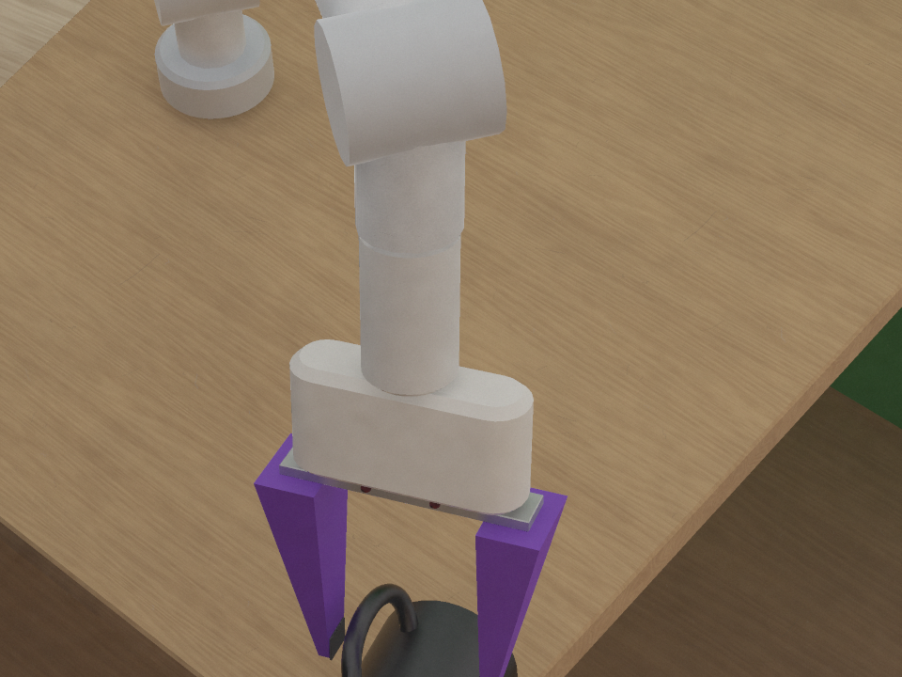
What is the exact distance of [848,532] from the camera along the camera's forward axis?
2.206m

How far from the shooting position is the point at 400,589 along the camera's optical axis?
1039 mm

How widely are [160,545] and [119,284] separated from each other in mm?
205

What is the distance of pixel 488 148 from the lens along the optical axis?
1382 mm

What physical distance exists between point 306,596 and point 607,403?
0.309 m

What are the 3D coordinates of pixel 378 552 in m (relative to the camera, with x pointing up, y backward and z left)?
(-0.123, -1.180, 0.042)

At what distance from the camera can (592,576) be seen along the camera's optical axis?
116.6 centimetres

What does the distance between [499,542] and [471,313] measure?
0.381m

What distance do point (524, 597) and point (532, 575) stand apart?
0.013 meters

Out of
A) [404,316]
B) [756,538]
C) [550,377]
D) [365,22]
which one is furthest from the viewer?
[756,538]

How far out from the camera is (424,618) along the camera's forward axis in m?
1.053

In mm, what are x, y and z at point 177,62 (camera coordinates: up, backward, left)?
(187, -1391, 186)

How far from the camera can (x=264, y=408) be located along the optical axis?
1.248 meters

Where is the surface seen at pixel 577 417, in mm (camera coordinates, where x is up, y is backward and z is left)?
(-47, -1238, -76)

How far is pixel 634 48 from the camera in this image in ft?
4.725

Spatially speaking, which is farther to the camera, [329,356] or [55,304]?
[55,304]

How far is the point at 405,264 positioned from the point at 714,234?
0.503 metres

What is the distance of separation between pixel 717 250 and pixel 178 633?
0.428 m

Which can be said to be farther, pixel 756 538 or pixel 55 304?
pixel 756 538

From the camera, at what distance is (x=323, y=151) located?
4.539 ft

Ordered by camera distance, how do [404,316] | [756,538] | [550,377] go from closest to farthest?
[404,316], [550,377], [756,538]

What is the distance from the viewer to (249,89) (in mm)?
1392

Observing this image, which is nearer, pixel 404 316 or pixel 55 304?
pixel 404 316
